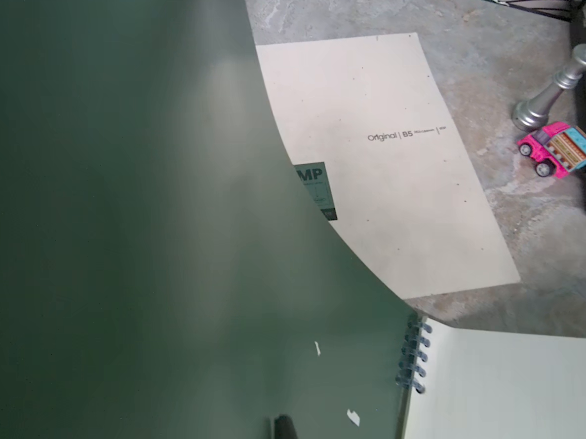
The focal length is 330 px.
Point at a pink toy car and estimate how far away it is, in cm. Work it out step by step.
Pixel: (562, 149)
Edges: (546, 126), (571, 172)
Size in the image = √((571 - 546)² + (172 - 126)²) = 52 px
True size ≈ 4.2 cm
Distance from the camera = focal length · true size / size in the image = 330 · 4.2 / 52 = 26.7 cm
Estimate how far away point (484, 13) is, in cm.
38.9
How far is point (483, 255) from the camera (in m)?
0.269
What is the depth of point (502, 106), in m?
0.334
